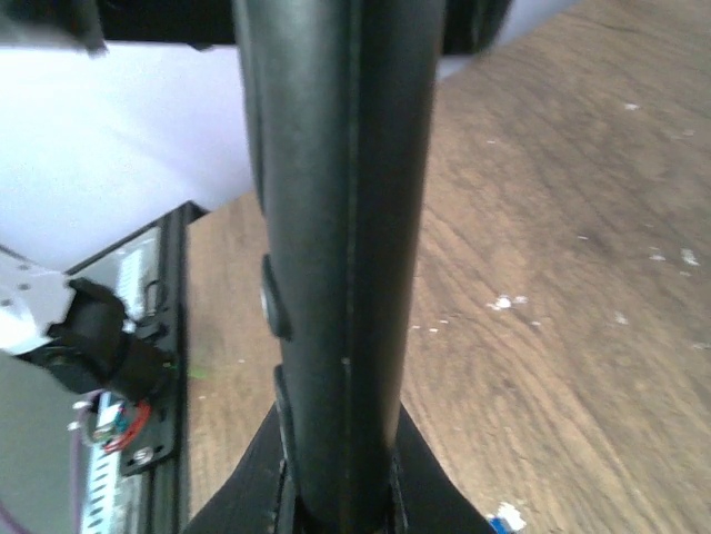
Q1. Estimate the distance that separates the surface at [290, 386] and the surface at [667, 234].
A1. Going straight from the surface at [290, 386] to the surface at [667, 234] covers 38.5 centimetres.

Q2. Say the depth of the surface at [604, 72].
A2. The depth of the surface at [604, 72] is 46.7 centimetres.

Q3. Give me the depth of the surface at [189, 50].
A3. Seen from the camera, the surface at [189, 50] lies at a depth of 54.6 centimetres.

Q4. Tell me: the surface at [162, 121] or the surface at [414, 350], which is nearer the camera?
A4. Measured from the camera, the closer of the surface at [162, 121] and the surface at [414, 350] is the surface at [414, 350].

